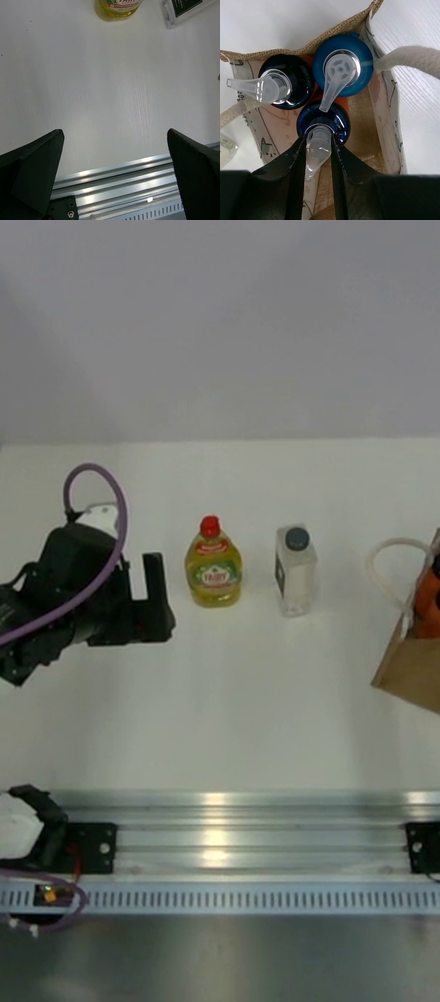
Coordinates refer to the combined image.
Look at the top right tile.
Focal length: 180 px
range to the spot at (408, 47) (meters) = 0.086
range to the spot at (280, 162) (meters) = 0.087
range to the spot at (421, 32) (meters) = 0.270
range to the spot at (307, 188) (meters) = 0.223
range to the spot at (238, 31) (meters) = 0.291
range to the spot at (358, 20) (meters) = 0.135
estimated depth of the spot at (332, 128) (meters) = 0.158
